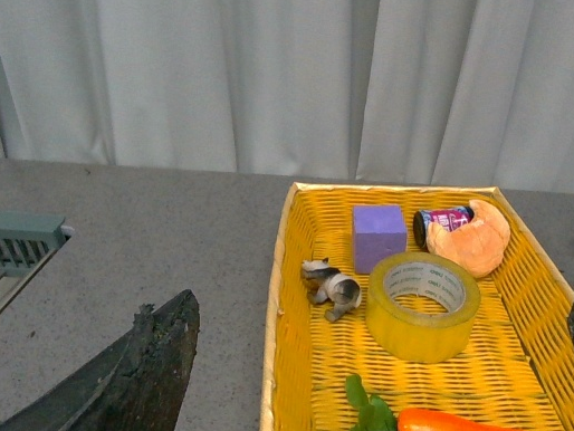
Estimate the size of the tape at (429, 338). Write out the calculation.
Real size ≈ 10.2 cm
Edge pixels: (367, 299), (475, 315)
Size in the image = sqrt((475 - 367)^2 + (315 - 299)^2) = 109 px
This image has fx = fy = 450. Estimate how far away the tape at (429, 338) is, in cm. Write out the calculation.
Depth = focal length * real size / size in the image = 450 * 10.2 / 109 = 42.1 cm
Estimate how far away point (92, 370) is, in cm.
7.2
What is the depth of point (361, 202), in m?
0.596
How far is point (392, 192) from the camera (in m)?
0.593
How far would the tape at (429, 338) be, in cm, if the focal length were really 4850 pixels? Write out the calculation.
Depth = focal length * real size / size in the image = 4850 * 10.2 / 109 = 453.9 cm
